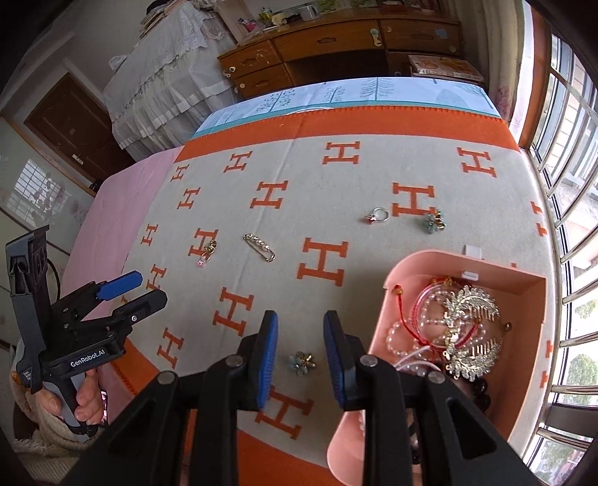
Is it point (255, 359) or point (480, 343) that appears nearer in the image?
point (255, 359)

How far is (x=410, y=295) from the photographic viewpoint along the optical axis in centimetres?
17.0

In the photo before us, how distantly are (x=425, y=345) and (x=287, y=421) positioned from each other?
0.135 metres

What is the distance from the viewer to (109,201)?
0.985m

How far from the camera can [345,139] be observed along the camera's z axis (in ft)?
0.901

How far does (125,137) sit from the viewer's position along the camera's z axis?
1.465 meters

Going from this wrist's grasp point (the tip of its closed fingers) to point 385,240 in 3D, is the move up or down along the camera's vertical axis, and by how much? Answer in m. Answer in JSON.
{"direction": "up", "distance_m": 0.052}

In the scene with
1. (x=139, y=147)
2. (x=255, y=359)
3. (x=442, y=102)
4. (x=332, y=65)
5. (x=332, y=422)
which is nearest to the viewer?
(x=255, y=359)

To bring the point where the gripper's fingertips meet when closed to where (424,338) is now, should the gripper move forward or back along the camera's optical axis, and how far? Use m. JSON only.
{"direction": "forward", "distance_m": 0.020}

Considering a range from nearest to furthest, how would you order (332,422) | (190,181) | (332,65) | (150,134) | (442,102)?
1. (332,422)
2. (442,102)
3. (190,181)
4. (332,65)
5. (150,134)

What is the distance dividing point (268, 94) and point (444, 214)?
18.37 inches

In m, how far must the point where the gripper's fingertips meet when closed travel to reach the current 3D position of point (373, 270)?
0.096

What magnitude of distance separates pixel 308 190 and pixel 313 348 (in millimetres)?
172

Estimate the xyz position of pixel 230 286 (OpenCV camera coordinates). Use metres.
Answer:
(-0.077, 0.032, 0.246)

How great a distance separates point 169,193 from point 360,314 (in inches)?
16.53

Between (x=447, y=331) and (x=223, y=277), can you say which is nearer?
(x=447, y=331)

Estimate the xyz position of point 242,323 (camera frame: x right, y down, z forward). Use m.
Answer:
(-0.058, 0.067, 0.222)

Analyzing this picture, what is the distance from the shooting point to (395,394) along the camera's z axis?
5.8cm

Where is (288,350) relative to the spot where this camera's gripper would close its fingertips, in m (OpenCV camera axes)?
(-0.011, 0.047, 0.066)

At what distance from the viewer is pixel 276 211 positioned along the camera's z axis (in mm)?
265

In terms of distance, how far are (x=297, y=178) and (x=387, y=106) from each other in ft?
0.630

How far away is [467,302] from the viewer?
13.7cm

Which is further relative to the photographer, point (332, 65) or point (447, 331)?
point (332, 65)

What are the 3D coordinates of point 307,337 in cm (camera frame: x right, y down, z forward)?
(0.6, 7.1, 19.4)

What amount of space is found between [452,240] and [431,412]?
0.565 ft

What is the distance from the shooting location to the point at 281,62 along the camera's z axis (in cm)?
81.3

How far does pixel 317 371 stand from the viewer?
17.9 centimetres
